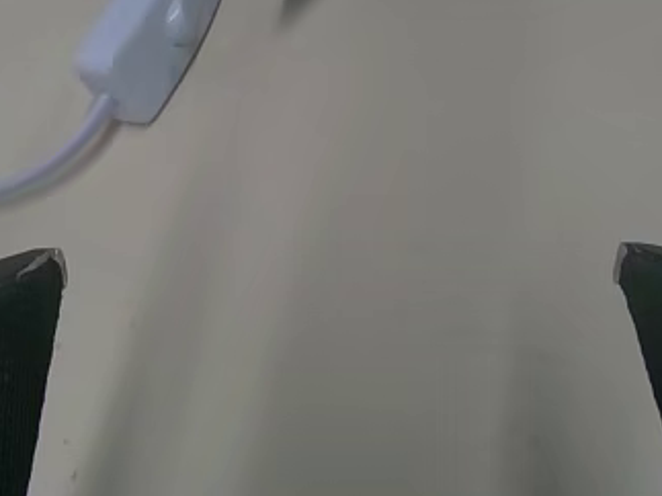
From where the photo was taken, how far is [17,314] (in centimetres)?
8.6

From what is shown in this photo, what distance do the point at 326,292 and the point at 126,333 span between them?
46 mm

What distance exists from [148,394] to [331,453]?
0.136 feet

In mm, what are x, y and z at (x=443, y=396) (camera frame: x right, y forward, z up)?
(22, 164, -29)

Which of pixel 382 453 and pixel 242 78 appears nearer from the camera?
pixel 382 453

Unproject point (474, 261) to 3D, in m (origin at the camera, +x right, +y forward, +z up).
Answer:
(0.030, 0.175, -0.003)

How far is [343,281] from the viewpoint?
0.585 ft

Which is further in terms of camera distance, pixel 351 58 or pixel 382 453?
pixel 351 58

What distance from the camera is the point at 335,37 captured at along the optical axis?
0.210 meters

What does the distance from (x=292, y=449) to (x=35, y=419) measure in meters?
0.080

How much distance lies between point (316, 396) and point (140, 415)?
3.8cm

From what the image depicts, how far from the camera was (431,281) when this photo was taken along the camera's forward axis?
0.175 metres

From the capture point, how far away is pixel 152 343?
17.8 cm

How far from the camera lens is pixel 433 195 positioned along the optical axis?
0.184 meters

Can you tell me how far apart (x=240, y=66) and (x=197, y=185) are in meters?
0.037

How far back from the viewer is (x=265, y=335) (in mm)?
176

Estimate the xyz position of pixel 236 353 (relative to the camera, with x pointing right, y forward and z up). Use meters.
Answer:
(-0.020, 0.175, -0.023)

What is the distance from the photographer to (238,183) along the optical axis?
0.635 ft

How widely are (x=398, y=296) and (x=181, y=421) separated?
53 millimetres

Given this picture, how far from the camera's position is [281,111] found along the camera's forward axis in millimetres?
202
